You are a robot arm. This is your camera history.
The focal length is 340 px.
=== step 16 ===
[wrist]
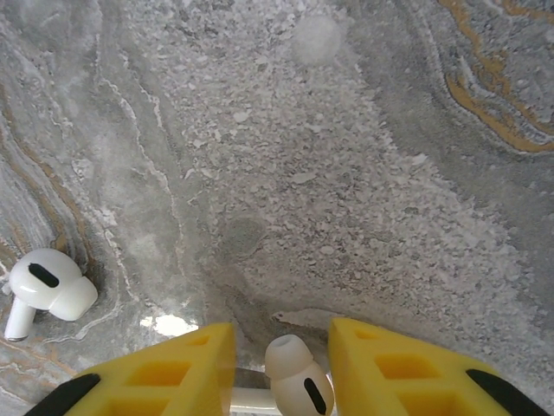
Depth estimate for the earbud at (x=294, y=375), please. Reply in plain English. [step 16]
The distance between the lens and the earbud at (x=294, y=375) is 8.7 cm.
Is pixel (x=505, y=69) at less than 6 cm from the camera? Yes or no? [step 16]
No.
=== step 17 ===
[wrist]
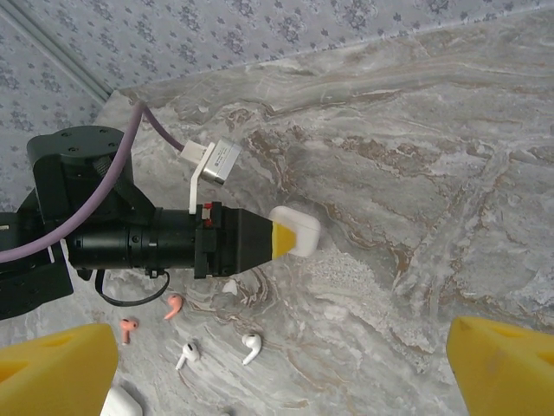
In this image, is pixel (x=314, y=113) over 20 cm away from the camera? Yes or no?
Yes.
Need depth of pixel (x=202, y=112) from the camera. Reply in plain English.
In this image, the depth of pixel (x=202, y=112) is roughly 61.9 cm.
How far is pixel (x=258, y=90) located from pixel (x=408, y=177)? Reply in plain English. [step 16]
The distance from pixel (x=258, y=90) to pixel (x=408, y=177) is 4.5 cm.
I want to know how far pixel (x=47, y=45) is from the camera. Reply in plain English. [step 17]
The range from the camera to pixel (x=47, y=45) is 74.4 cm.
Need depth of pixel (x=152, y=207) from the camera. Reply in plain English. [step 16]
Seen from the camera, pixel (x=152, y=207) lies at a depth of 9.6 cm.
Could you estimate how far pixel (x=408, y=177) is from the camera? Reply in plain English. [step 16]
The camera is separated from pixel (x=408, y=177) by 8.6 cm.
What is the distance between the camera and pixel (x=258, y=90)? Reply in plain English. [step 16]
The picture puts pixel (x=258, y=90) at a depth of 8.8 cm.
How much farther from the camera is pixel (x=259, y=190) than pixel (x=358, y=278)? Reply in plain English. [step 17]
Measured from the camera, pixel (x=259, y=190) sits behind pixel (x=358, y=278) by 11.6 cm.
